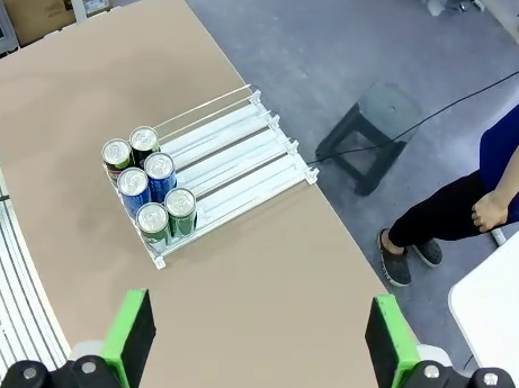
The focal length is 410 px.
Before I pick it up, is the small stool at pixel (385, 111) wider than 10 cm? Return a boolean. true
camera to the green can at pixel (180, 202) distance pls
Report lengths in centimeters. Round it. 66 cm
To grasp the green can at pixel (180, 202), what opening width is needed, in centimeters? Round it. 5 cm
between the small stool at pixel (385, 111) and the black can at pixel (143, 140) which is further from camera the small stool
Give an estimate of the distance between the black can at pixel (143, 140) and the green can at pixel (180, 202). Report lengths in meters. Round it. 0.15 m
